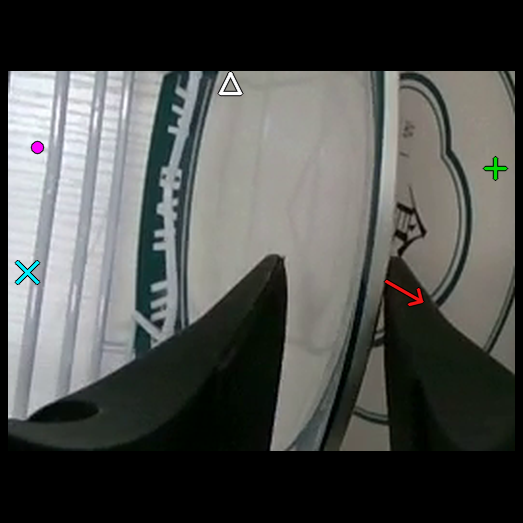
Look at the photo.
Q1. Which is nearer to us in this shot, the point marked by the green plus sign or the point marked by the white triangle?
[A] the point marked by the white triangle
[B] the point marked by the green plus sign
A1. B

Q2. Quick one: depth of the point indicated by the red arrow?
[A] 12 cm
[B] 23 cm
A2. A

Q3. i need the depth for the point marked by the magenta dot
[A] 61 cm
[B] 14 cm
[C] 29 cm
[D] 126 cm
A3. C

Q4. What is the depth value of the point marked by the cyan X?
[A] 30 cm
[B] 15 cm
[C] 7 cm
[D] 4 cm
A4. A

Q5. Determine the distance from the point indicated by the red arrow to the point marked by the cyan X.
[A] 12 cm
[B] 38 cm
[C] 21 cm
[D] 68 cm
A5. C

